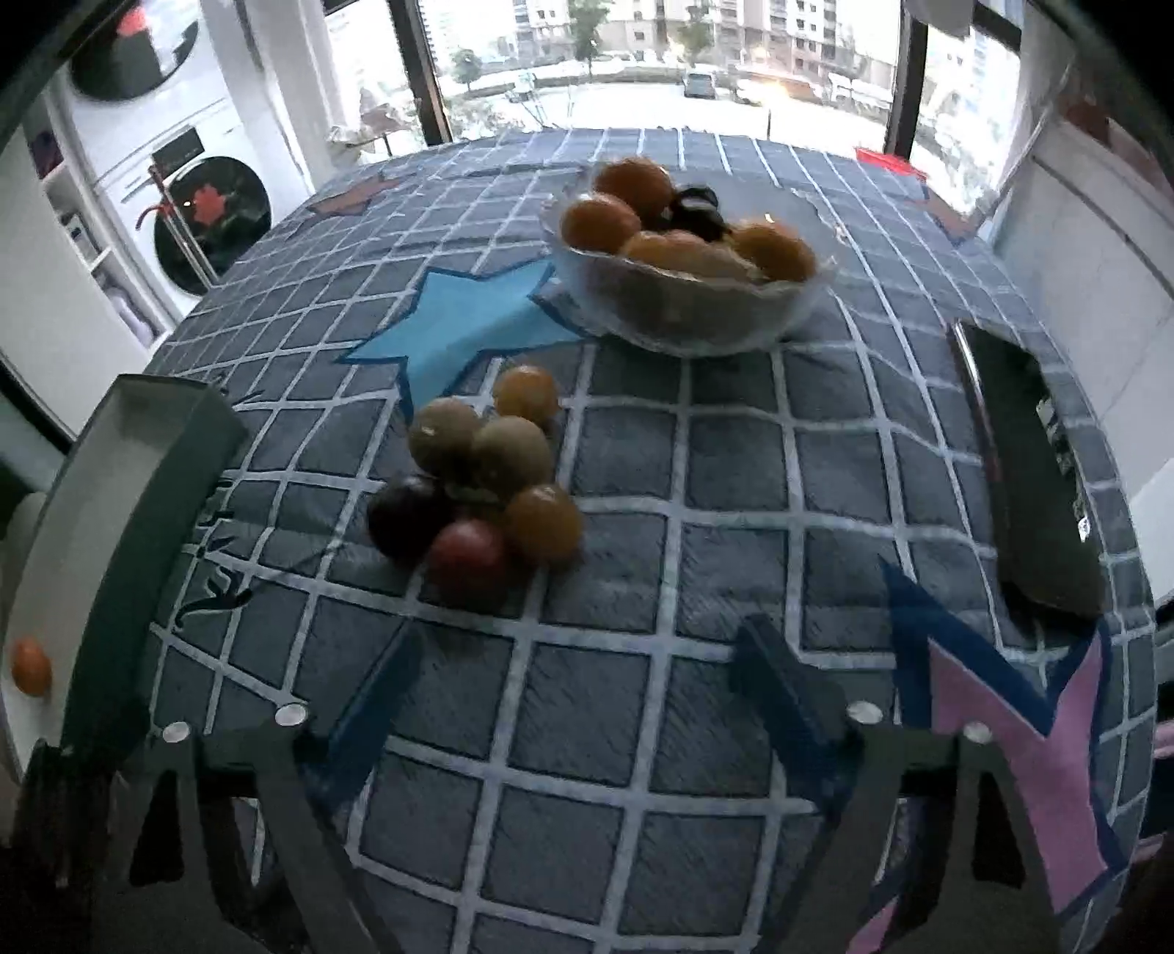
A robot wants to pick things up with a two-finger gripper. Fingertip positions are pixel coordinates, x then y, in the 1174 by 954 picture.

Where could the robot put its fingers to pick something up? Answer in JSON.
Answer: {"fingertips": [[401, 452], [597, 571]]}

